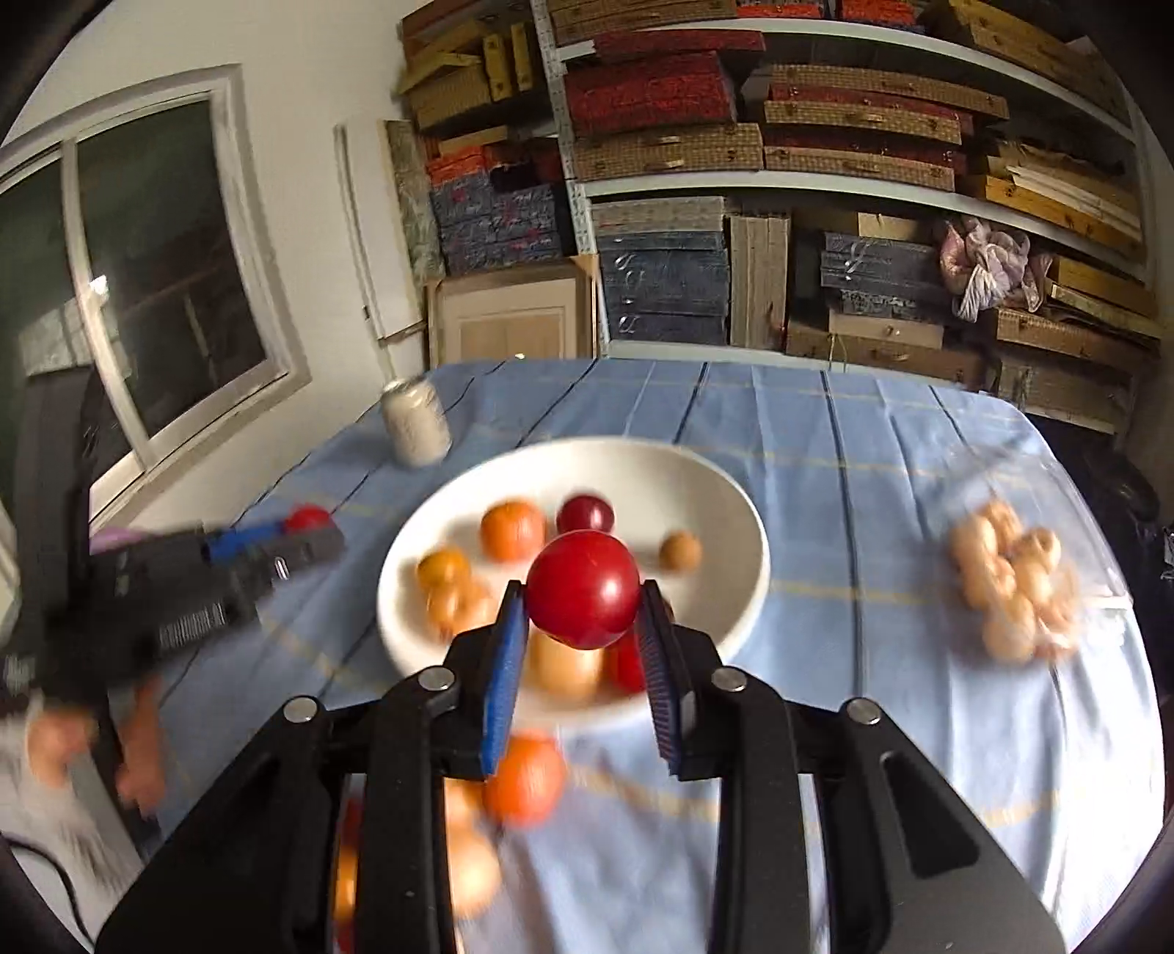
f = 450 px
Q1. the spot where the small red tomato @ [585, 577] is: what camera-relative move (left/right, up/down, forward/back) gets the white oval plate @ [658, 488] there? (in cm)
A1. 6 to the left / 2 down / 25 back

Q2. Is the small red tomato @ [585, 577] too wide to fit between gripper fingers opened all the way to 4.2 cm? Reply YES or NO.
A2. NO

